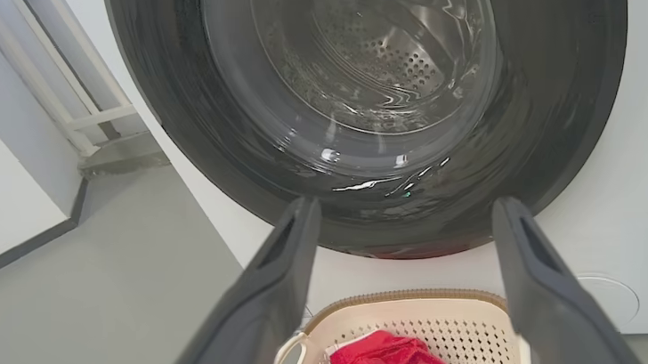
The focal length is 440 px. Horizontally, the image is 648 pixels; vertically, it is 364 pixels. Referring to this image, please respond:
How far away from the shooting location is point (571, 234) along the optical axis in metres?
0.437

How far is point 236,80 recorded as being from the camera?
0.482 meters

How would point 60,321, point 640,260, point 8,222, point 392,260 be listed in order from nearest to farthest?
point 640,260, point 392,260, point 60,321, point 8,222

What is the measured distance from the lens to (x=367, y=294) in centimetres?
61.3

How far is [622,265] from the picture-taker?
43.6 cm

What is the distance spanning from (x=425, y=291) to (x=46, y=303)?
3.531 feet

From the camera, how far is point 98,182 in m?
1.885

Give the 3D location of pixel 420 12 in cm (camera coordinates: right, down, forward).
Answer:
(9.0, -16.0, 39.2)

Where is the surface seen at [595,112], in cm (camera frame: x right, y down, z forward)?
(20.8, -5.2, 30.8)

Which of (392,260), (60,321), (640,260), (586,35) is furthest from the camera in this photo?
(60,321)

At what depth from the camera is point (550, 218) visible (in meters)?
0.434

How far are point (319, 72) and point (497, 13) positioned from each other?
0.212 meters

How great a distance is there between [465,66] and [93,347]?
3.102ft

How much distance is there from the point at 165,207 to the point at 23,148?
543mm

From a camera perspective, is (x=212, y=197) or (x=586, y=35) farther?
(x=212, y=197)

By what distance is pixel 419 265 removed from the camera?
549 mm

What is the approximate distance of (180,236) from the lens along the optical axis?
1233 millimetres

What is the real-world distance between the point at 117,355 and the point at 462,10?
2.972 feet

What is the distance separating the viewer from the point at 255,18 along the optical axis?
45.6cm

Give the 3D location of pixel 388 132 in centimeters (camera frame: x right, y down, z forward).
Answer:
(7.2, -5.6, 48.2)

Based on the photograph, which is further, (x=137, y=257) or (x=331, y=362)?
(x=137, y=257)

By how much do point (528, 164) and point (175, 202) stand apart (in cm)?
123.1
